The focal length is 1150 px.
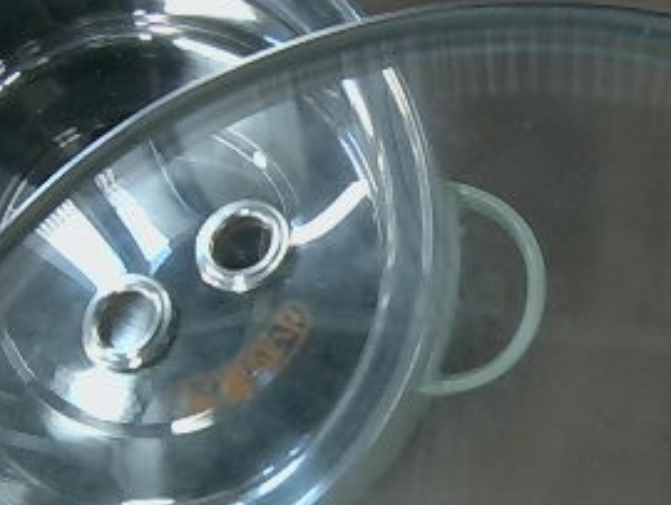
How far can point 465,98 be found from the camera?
8.63 inches

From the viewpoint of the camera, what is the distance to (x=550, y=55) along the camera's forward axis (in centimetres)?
21.0

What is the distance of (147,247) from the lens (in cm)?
22.8

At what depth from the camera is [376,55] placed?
0.703ft

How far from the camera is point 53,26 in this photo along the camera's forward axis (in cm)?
45.0

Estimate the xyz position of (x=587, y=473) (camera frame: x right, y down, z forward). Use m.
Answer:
(0.087, 0.077, 0.389)

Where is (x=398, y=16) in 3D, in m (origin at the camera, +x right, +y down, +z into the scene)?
(0.012, -0.042, 0.211)

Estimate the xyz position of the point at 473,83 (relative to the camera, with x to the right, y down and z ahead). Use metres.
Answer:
(0.026, -0.031, 0.217)

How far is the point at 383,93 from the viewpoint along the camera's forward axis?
0.720 feet

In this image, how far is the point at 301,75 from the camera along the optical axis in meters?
0.216

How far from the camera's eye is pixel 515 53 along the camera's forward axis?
211 millimetres

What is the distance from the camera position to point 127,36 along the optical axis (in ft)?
1.486
